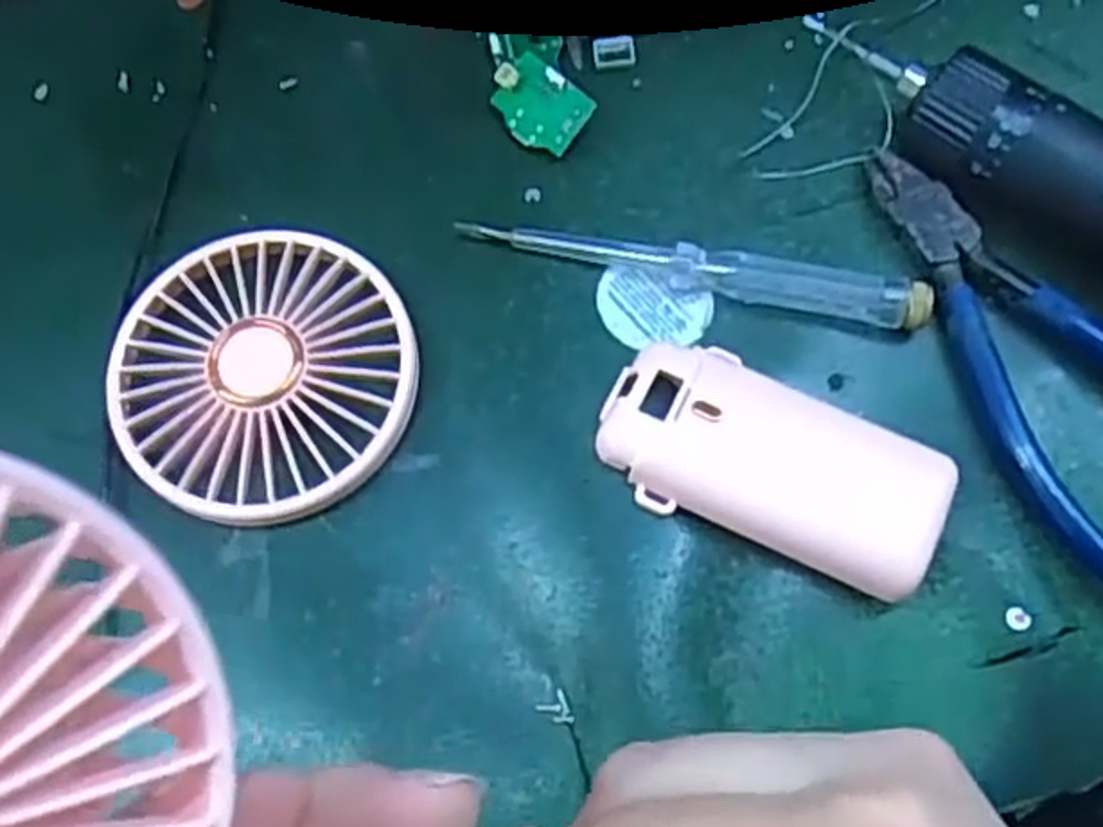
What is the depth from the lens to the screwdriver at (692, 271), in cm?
32.5
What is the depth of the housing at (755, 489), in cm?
30.1
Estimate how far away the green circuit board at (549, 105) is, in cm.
34.2
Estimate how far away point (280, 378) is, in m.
0.31
